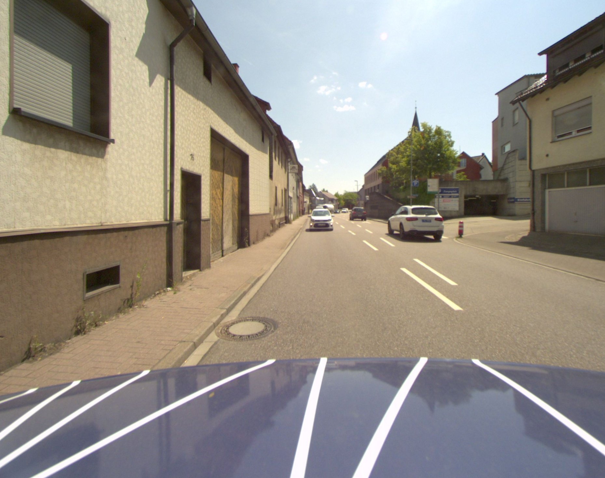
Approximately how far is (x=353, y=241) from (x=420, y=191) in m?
19.9

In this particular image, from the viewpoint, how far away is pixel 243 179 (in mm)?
10977

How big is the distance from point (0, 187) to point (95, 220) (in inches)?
43.2

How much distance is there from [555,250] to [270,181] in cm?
1278

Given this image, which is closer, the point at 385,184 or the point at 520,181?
the point at 520,181

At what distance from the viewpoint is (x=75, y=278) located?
351 centimetres

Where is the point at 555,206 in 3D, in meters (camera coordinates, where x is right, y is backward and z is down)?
(12.19, -13.23, -1.57)

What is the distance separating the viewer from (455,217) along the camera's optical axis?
28.8 m

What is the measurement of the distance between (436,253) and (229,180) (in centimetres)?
806

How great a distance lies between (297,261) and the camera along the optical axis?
9412 mm

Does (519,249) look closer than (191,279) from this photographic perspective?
No

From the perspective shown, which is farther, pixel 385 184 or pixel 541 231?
pixel 385 184

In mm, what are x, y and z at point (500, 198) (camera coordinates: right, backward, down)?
(21031, -29533, -4342)

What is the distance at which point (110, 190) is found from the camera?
13.2ft

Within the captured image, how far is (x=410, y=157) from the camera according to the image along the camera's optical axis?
31.1 metres

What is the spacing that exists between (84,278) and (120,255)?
63 cm

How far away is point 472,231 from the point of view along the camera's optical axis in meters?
19.3

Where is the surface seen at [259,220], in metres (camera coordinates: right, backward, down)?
(-1.79, -12.70, -0.81)

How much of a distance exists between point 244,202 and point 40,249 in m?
8.12

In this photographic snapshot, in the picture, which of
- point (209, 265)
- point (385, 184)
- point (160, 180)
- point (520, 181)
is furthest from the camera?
point (385, 184)

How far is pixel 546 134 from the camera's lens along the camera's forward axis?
13.0m

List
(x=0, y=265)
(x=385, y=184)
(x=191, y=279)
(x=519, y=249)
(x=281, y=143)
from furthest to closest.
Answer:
(x=385, y=184)
(x=281, y=143)
(x=519, y=249)
(x=191, y=279)
(x=0, y=265)

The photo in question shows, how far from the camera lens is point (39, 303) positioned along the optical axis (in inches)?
123
